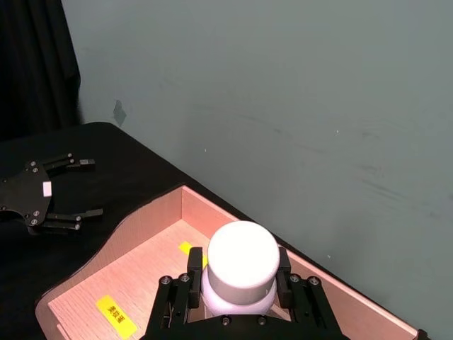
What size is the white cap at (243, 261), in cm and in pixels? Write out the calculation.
Physical size ≈ 3.9 cm
Opposite edges: (243, 221), (243, 304)
Size in the image = 304 - 221 = 83 px
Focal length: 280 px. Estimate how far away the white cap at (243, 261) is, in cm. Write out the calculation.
Distance from the camera = focal length · physical size / size in the image = 280 · 3.9 / 83 = 13.2 cm
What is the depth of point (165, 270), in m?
0.306
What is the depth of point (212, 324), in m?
0.103
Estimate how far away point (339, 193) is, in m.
0.390
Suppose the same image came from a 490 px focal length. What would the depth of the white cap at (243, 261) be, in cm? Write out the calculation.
Distance from the camera = focal length · physical size / size in the image = 490 · 3.9 / 83 = 23.0 cm
